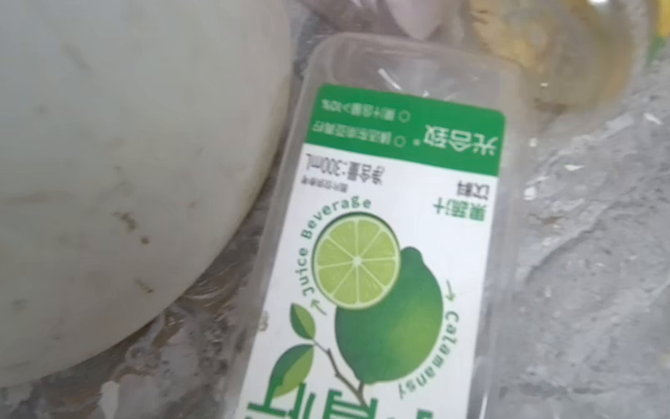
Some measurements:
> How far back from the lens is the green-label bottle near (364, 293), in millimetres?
102 mm or so.
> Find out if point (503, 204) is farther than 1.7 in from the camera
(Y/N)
Y
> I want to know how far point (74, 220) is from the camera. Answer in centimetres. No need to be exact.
Roughly 9 cm from the viewpoint.
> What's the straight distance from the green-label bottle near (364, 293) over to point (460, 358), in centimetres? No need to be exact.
About 3 cm, straight-line.
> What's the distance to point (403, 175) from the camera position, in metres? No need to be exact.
Estimated at 0.11 m.
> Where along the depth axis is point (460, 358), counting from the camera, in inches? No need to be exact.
Approximately 4 in.
